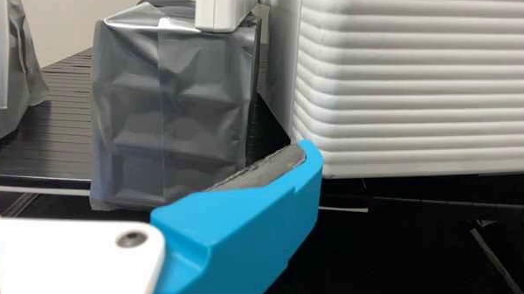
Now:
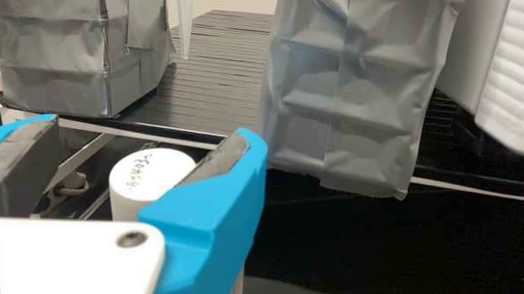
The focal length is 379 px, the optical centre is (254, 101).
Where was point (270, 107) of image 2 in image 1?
[103, 150]
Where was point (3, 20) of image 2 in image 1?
out of view
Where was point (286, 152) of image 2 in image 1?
[125, 191]
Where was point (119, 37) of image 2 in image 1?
out of view
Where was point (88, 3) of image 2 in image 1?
out of view
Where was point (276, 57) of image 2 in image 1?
[100, 100]
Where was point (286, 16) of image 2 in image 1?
[102, 61]
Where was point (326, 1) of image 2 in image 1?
[136, 47]
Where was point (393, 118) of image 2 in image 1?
[217, 150]
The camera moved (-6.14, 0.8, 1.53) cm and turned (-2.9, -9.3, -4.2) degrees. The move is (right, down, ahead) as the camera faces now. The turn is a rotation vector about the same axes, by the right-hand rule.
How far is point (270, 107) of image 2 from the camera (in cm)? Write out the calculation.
In image 1: (103, 150)
Lens distortion: small
With the camera's turn undone = (103, 150) rotated by (2.9, 9.3, 4.2) degrees = (169, 120)
Disparity in x = 169 − 270 = -101 px
Pixels from centre = 169 − 254 = -85 px
Depth = (focal length × move right − pixels from centre × move ahead) / disparity = (379 × (-6.14) − (-85) × 1.53) / (-101) = (-2327.06 − (-130.05)) / (-101) = -2197.01 / (-101) = 21.8 cm
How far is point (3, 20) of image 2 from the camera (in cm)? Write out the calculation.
In image 1: out of view, so can't triangulate
Depth ≈ 26.8 cm
